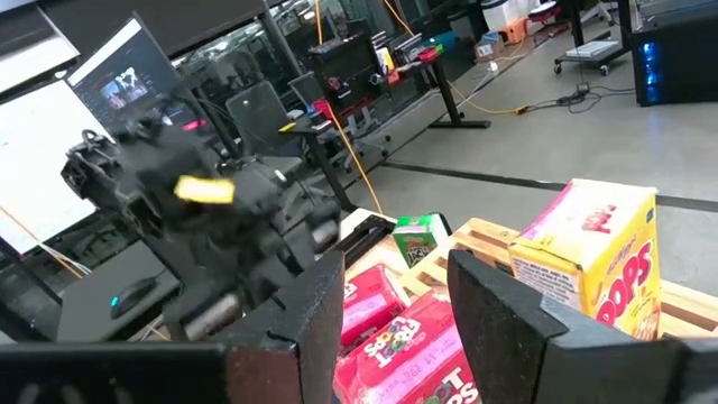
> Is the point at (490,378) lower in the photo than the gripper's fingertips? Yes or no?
Yes
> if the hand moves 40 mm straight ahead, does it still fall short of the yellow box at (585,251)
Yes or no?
Yes
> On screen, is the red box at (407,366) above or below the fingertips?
Below
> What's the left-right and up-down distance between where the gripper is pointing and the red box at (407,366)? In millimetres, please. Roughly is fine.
right by 8, then down by 70
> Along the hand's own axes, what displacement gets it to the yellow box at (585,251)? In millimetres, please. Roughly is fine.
right by 94, then down by 27, then forward by 57
